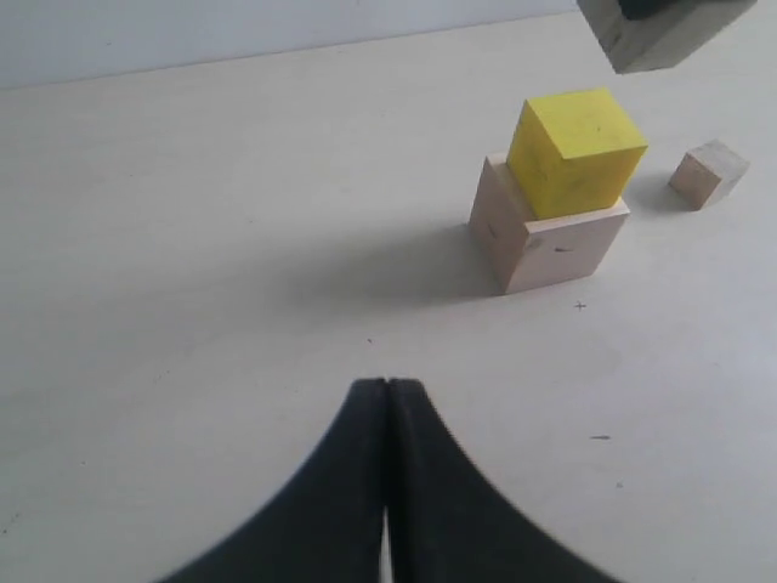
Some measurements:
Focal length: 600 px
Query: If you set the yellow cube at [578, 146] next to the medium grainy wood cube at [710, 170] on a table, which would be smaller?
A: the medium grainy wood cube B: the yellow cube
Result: A: the medium grainy wood cube
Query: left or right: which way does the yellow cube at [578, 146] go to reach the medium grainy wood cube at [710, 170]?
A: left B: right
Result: B: right
